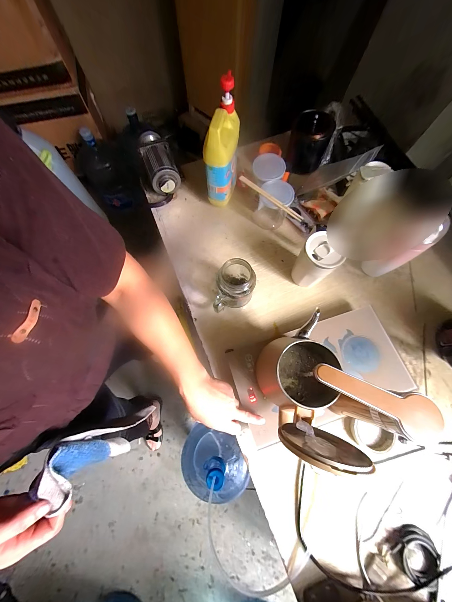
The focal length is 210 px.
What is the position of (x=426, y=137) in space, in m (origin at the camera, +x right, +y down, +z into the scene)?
(0.630, -0.516, 0.665)

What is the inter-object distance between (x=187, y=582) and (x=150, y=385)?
2.719 ft

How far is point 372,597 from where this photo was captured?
1.198ft

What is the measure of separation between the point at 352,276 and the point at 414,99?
27.50 inches

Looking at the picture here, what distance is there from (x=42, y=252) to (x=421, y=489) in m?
0.749

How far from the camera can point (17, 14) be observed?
865 millimetres

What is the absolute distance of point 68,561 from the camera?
91.8 cm

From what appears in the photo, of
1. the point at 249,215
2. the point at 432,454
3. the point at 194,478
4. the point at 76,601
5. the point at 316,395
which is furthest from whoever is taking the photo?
the point at 76,601

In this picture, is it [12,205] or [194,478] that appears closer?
[12,205]

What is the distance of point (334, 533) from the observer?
0.414m

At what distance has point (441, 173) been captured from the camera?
845mm

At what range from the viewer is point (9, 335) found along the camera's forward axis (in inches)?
7.37

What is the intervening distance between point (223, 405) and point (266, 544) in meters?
1.089

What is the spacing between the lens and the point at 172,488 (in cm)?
101.7

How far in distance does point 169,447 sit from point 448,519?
1.025 m

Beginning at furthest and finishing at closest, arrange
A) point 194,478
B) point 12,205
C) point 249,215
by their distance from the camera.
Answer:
1. point 194,478
2. point 249,215
3. point 12,205

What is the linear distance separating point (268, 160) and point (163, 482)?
141.4 cm

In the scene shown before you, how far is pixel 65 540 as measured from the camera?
3.073ft

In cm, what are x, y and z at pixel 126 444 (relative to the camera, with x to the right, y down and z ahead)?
(-21.8, 31.5, 46.4)

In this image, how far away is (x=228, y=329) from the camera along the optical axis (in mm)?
540

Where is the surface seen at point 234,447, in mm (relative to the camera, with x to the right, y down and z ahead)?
(31, 517, 744)

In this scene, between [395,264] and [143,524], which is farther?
[143,524]

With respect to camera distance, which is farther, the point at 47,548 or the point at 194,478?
the point at 47,548
